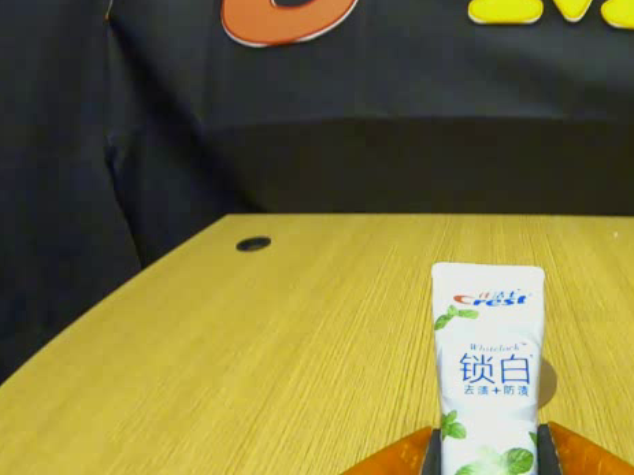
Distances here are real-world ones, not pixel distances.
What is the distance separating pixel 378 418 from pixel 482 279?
7.92 inches

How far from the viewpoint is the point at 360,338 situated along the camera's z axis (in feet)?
1.235

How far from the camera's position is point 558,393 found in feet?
0.845

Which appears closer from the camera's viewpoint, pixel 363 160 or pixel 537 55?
pixel 537 55

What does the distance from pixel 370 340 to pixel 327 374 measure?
58 mm

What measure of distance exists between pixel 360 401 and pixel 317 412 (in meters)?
0.034

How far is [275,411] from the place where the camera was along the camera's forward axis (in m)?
0.303

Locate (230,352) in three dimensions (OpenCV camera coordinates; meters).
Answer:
(-0.085, 0.114, 0.386)

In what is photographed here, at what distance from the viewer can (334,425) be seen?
28.0 cm

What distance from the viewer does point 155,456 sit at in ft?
0.882

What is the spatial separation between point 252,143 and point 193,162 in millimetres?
126

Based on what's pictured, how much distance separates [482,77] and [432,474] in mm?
612

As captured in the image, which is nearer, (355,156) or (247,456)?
(247,456)

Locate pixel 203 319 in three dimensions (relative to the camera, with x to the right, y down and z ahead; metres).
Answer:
(-0.125, 0.093, 0.447)

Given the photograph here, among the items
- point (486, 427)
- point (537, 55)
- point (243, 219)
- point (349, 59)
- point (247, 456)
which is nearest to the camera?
point (486, 427)

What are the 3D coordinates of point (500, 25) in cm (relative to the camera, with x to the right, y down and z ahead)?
(23.4, -35.9, 53.0)

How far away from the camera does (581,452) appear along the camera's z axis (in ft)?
0.321

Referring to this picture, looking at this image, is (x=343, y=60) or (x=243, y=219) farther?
(x=243, y=219)

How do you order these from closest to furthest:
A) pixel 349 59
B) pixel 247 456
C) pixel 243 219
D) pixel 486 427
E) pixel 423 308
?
pixel 486 427
pixel 247 456
pixel 423 308
pixel 349 59
pixel 243 219

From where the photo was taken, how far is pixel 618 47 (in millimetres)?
466

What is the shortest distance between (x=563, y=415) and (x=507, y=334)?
191 mm

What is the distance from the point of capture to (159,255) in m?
0.835

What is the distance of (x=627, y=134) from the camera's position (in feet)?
1.673
